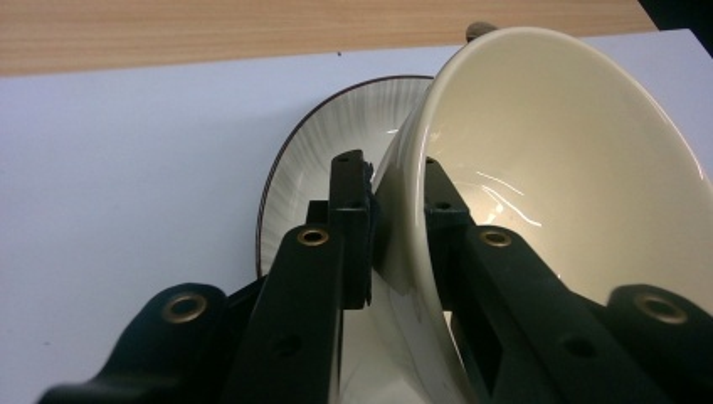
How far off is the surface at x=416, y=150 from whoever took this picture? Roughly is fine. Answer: It's 0.08 m away.
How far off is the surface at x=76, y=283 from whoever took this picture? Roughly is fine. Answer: It's 0.14 m away.
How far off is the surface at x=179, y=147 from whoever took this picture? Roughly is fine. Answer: It's 0.17 m away.
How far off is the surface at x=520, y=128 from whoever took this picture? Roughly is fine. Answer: It's 0.13 m away.
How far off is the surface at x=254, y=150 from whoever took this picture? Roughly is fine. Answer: It's 0.18 m away.
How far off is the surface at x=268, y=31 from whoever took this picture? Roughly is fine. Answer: It's 0.24 m away.
